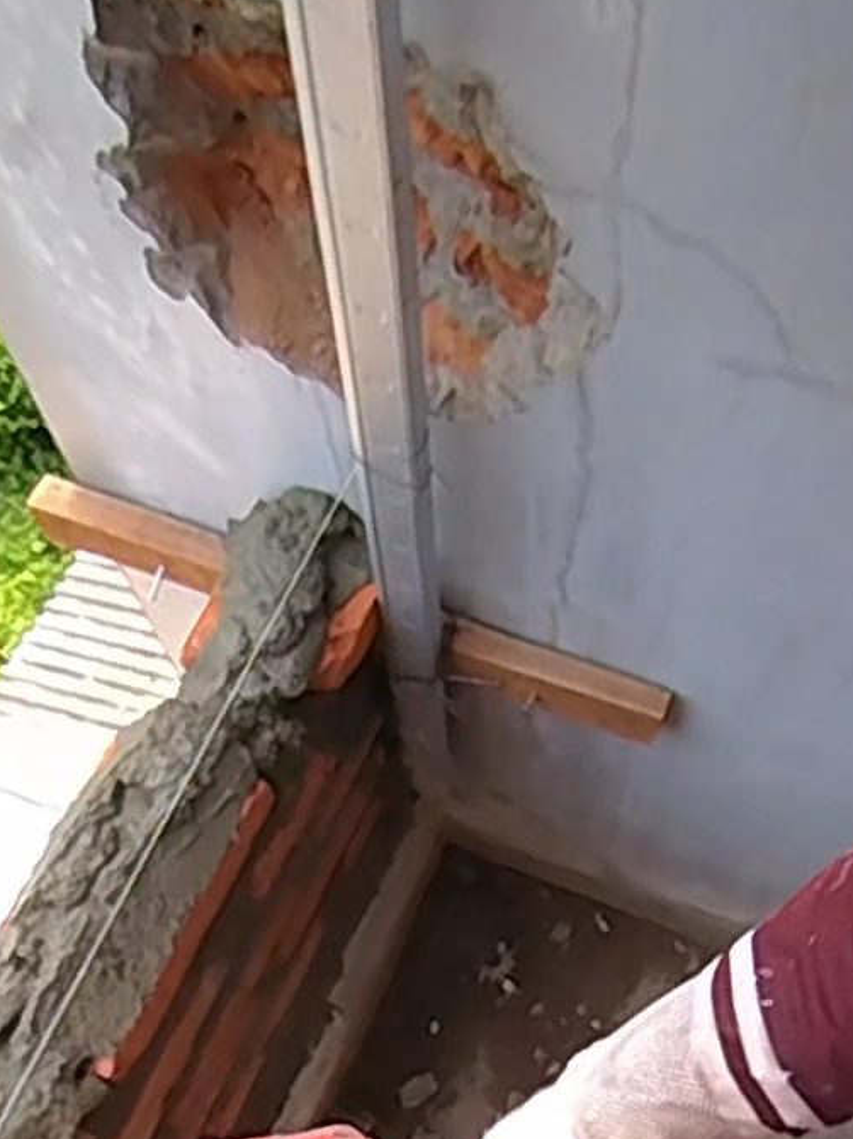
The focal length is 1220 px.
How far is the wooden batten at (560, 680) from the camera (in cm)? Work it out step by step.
Edges: (444, 643), (672, 721)
True size ~ 17.5 cm
Apparent size = sqrt((672 - 444)**2 + (721 - 643)**2) = 241 px
Depth = focal length * true size / apparent size = 1220 * 17.5 / 241 = 88.6 cm
